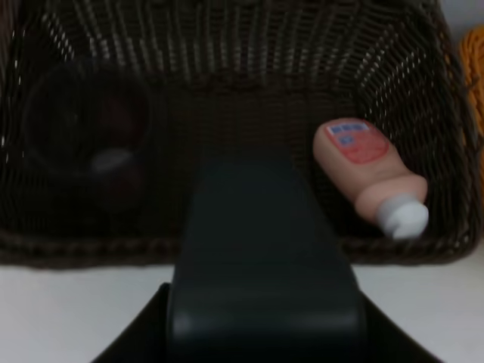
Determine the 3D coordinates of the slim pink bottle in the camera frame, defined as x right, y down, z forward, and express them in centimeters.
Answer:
(7.8, -1.5, 31.1)
